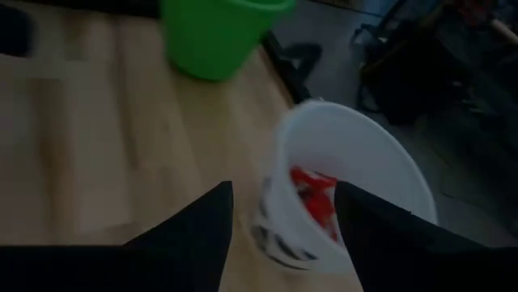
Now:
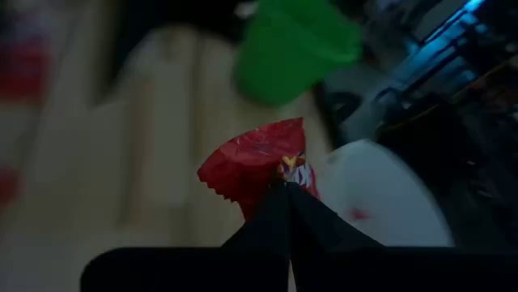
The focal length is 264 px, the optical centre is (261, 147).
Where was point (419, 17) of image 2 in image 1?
out of view
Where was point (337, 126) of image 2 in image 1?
[301, 85]
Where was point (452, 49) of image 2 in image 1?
out of view
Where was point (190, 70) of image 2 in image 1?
[109, 64]
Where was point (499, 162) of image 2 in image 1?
[485, 75]
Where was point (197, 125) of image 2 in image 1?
[128, 128]
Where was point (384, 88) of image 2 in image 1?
[356, 26]
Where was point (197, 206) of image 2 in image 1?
[143, 223]
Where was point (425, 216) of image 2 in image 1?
[402, 168]
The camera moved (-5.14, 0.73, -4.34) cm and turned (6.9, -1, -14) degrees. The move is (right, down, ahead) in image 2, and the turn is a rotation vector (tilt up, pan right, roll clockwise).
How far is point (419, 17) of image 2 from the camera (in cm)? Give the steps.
Same point in image 1: out of view, so can't triangulate
Depth ≈ 374.1 cm
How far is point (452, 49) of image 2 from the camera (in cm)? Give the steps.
Same point in image 1: out of view, so can't triangulate
Depth ≈ 279.6 cm
